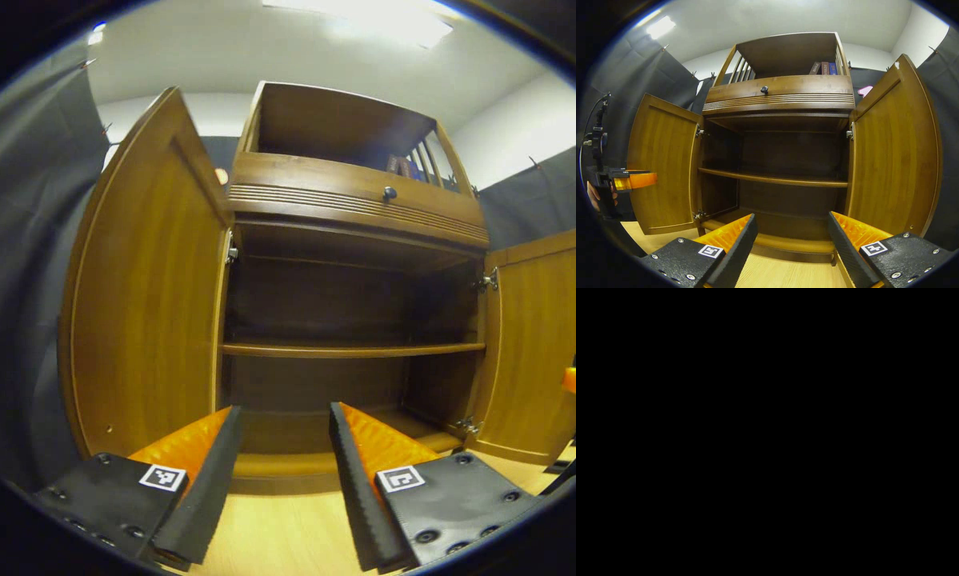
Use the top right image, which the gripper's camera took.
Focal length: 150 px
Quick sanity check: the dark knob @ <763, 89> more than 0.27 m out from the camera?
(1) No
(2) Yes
2
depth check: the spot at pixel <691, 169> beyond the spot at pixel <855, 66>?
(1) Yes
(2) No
2
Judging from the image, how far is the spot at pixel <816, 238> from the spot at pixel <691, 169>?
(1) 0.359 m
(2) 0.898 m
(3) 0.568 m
3
